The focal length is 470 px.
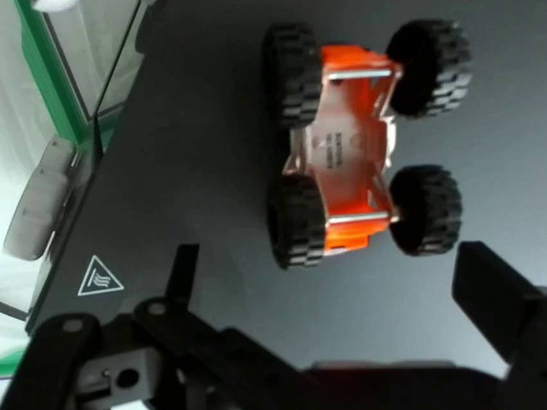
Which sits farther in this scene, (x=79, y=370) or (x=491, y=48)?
(x=491, y=48)

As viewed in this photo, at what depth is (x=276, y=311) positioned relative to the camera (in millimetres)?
186

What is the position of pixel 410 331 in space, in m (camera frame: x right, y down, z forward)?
(0.057, 0.053, 0.202)

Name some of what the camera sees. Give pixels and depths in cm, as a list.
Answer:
- car [348, 146]: 15.0 cm

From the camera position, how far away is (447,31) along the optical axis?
13.5cm

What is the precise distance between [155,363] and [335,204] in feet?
0.241

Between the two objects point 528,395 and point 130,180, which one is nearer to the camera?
point 528,395

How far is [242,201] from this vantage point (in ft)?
0.563

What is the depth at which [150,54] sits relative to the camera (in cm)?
15.1

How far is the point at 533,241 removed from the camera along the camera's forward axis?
7.96 inches

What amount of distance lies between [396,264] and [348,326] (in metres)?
0.032

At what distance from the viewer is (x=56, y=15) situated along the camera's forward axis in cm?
31.7

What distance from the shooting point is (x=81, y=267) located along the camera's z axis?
164mm

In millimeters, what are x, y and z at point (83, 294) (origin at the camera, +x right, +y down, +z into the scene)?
(-69, 32, 166)

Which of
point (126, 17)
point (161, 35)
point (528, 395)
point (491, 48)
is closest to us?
point (528, 395)

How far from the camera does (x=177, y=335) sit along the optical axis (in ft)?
0.332

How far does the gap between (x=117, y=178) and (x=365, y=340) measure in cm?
11.9

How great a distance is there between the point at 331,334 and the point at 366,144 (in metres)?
0.084
